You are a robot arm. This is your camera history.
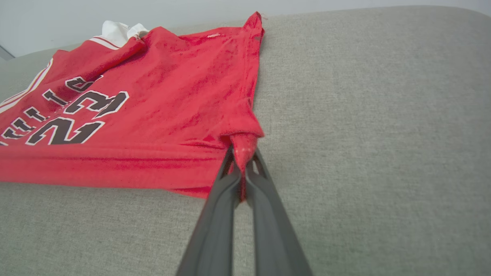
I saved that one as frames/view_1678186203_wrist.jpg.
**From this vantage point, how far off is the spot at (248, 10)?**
47.4 cm

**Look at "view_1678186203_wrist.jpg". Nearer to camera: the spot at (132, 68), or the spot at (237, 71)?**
The spot at (237, 71)

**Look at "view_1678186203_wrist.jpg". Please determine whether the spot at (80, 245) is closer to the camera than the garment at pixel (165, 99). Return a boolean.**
True

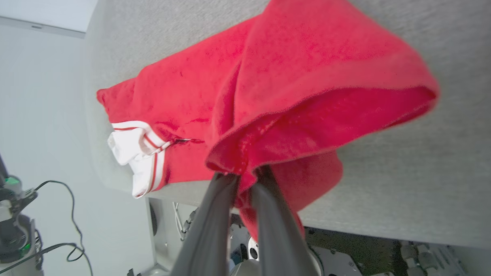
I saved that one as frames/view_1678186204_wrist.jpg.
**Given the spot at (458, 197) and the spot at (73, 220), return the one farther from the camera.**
The spot at (73, 220)

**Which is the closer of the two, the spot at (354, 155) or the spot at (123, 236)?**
The spot at (354, 155)

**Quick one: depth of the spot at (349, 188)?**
14.3 cm

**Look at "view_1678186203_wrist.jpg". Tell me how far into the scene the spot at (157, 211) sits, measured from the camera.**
16.1 cm

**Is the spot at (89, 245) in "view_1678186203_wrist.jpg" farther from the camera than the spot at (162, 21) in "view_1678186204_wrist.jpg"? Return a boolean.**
False

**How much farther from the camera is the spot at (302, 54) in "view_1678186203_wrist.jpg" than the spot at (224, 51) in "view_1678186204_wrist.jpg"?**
6.7 cm

